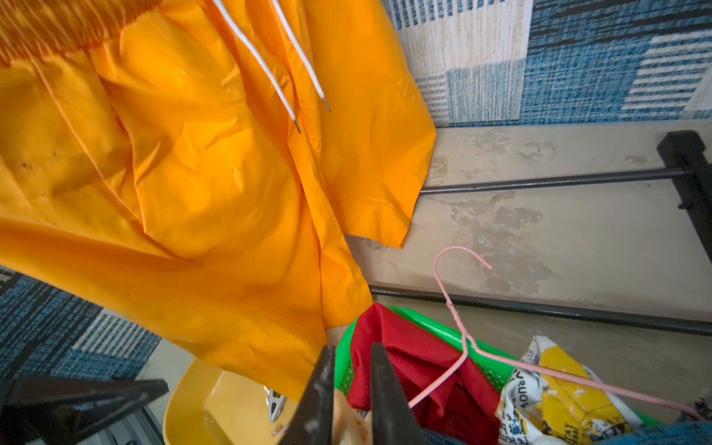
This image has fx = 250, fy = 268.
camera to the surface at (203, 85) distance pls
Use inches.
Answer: About 8.2 in from the camera.
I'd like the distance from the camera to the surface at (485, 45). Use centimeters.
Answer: The depth is 42.3 cm.
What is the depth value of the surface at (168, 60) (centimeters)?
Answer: 19.1 cm, roughly.
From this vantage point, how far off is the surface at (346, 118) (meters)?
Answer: 0.376 m.
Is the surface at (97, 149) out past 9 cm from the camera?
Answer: yes
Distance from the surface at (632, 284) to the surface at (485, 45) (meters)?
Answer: approx 0.385 m
